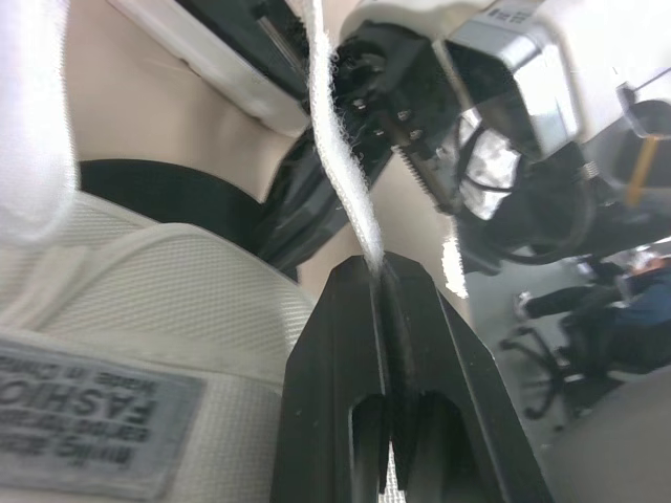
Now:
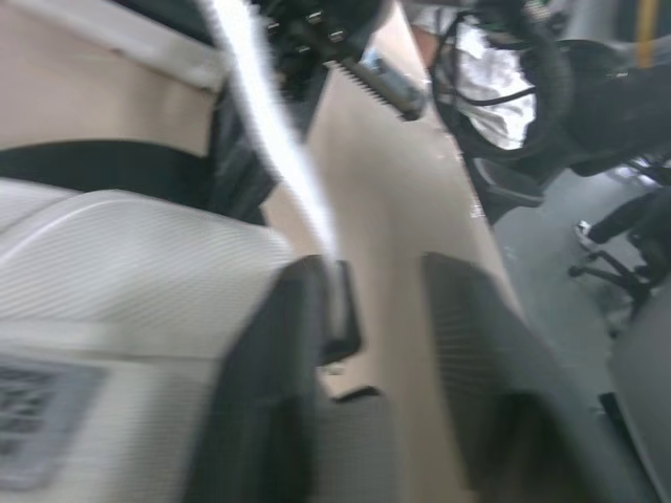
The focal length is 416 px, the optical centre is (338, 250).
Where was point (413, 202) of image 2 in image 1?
hidden
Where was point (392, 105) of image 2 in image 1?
[433, 195]
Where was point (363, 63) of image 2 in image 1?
[428, 161]
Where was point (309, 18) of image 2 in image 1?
[399, 114]
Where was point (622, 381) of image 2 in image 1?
[553, 477]
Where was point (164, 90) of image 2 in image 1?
[221, 112]
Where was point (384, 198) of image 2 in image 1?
hidden
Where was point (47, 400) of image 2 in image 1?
on the gripper
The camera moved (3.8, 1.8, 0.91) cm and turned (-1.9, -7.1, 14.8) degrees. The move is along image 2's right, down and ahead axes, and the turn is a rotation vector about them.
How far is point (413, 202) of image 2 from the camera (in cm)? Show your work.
In image 1: hidden, so can't triangulate
Depth ≈ 29.4 cm
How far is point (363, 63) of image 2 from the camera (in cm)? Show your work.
In image 1: (428, 161)
Lens distortion: small
Without the rotation = (428, 161) rotated by (1.9, 7.1, -14.8) degrees = (455, 116)
Disparity in x = 455 - 363 = 92 px
Pixels from centre = 455 - 338 = 117 px
Depth = (focal length · move right - pixels from centre · move ahead) / disparity = (416 · 3.8 - 117 · 0.91) / 92 = (1580.8 - 106.47) / 92 = 1474.33 / 92 = 16.0 cm
